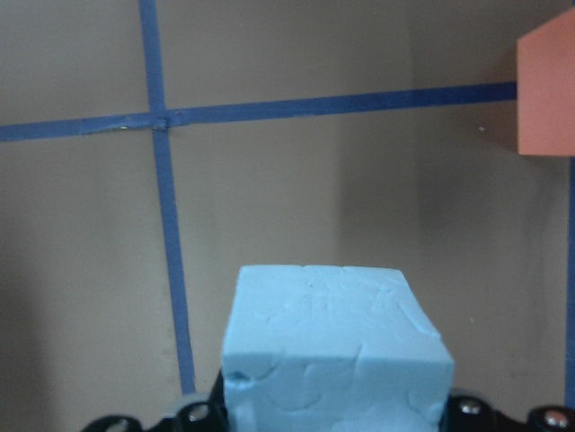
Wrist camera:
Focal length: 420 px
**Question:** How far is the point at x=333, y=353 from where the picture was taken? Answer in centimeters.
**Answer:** 11.1 centimeters

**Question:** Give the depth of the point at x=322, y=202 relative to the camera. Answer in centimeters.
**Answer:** 25.1 centimeters

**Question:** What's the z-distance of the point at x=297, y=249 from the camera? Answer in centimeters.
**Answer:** 25.5 centimeters

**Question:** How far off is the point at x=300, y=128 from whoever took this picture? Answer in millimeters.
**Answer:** 246 millimeters

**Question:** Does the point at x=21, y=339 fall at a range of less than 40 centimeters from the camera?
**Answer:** yes

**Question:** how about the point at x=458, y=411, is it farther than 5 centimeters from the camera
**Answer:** yes

